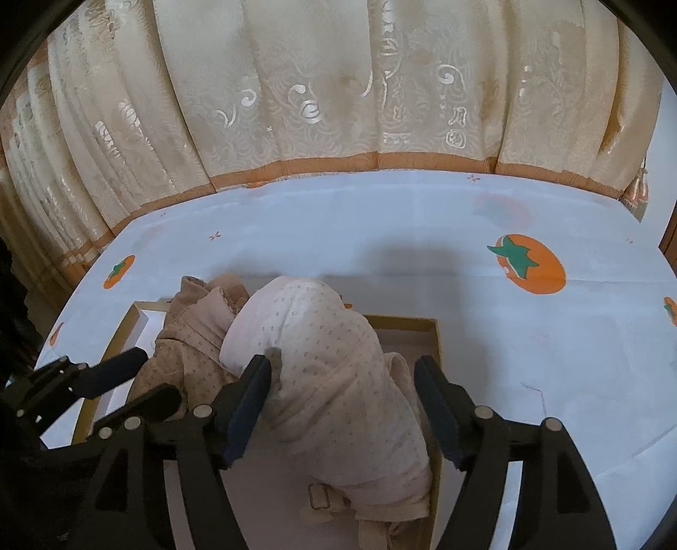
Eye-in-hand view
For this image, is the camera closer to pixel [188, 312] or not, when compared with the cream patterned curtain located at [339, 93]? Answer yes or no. yes
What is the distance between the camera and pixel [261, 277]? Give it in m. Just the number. 0.254
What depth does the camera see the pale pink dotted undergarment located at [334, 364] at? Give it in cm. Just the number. 10.6
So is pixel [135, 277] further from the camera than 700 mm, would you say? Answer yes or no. no
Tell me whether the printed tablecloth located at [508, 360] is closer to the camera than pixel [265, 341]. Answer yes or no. no
